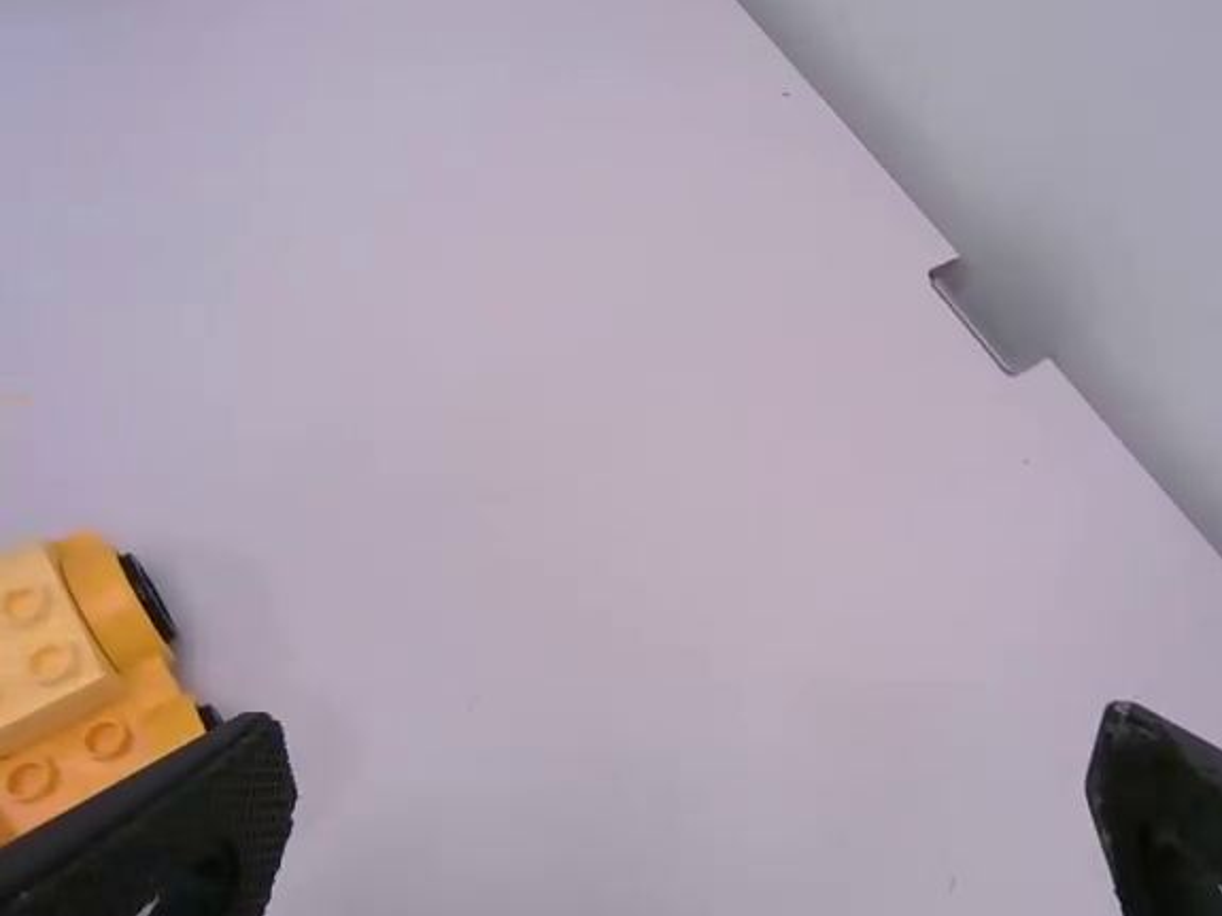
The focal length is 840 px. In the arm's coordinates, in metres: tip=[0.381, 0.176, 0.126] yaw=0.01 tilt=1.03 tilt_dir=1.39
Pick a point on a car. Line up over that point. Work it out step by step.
Car: at (86, 674)
Going straight down, the gripper lands at: (517, 873)
Gap right in the picture ~ -0.108 m
Gap up in the picture ~ 0.037 m
Picture right, in the arm's axes = (cos(yaw), sin(yaw)) = (cos(0.01), sin(0.01)) = (1.000, 0.010)
Picture up, in the arm's axes = (-sin(yaw), cos(yaw)) = (-0.010, 1.000)
Move = gap right * picture right + gap up * picture up = -0.108 * (1.000, 0.010) + 0.037 * (-0.010, 1.000) = (-0.108, 0.036) m
Target = tip + move = (0.381, 0.176) + (-0.108, 0.036) = (0.273, 0.212) m
Length of the move = sqrt((-0.108)**2 + 0.036**2) = 0.114 m
Lined up to begin with (within 0.02 m)? 0.114 >= 0.02, so no
